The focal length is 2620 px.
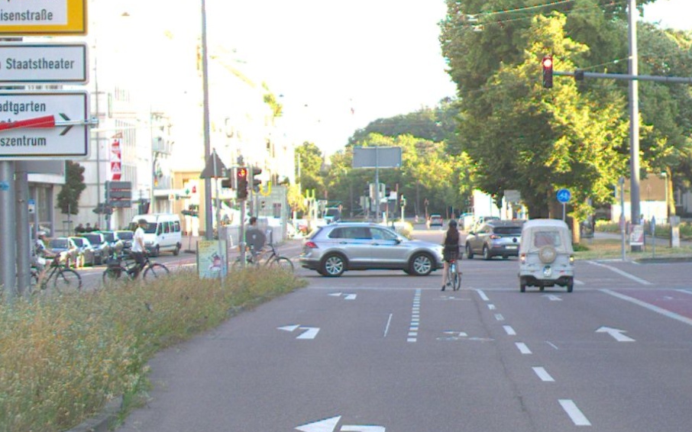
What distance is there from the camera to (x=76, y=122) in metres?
30.6

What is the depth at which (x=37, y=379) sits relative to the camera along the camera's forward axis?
16691mm

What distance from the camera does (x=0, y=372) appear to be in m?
17.3

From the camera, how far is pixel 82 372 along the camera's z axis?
17.9 meters

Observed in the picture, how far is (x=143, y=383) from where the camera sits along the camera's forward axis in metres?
21.9

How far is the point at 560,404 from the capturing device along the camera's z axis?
70.2ft

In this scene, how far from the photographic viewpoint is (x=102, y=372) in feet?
60.0

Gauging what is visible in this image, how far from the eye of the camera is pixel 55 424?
16759 mm

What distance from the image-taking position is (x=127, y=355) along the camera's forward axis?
65.5 ft
